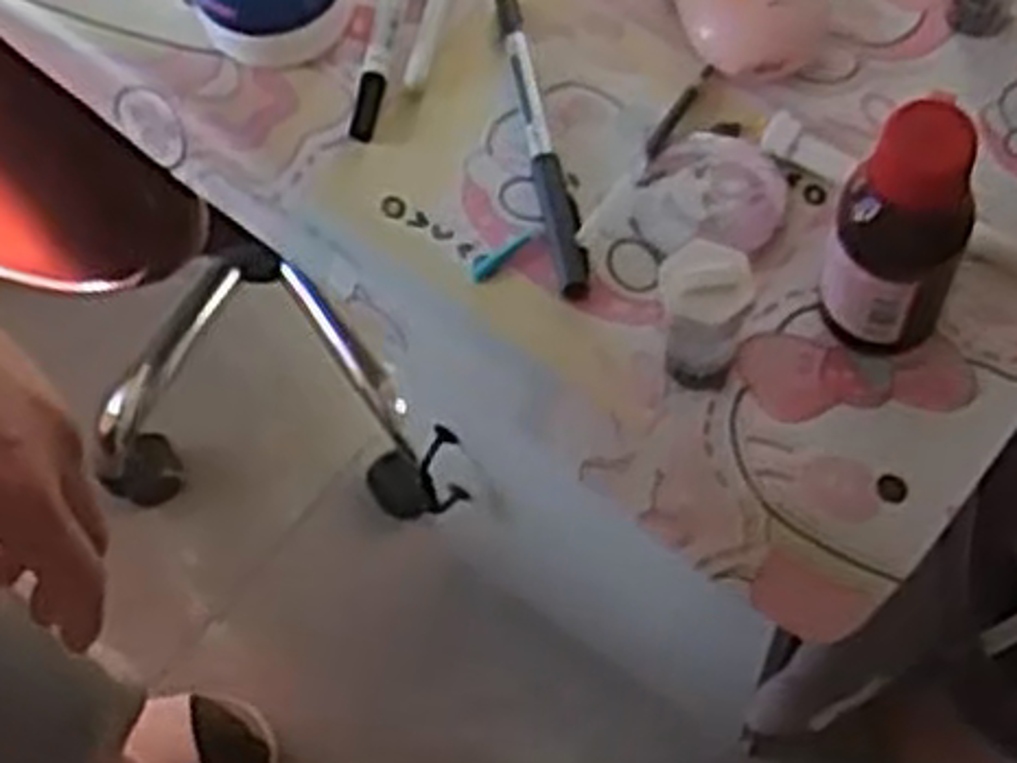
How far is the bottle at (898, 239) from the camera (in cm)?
51.1
